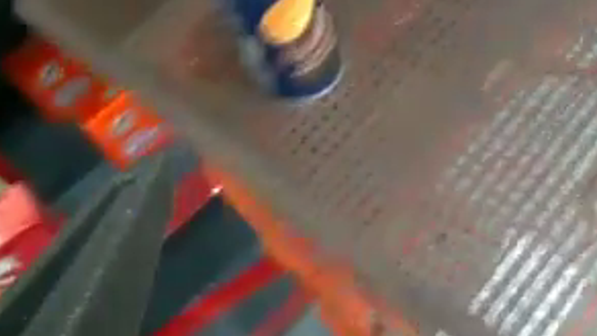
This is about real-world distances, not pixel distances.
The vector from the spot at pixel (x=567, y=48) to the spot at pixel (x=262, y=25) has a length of 0.217 m.
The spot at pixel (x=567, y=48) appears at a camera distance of 0.462 m.
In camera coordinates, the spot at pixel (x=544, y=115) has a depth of 0.444 m.
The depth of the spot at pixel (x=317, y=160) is 0.467 m.
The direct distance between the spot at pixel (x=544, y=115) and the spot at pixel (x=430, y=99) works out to 0.080 m.
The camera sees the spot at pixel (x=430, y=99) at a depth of 0.469 m.
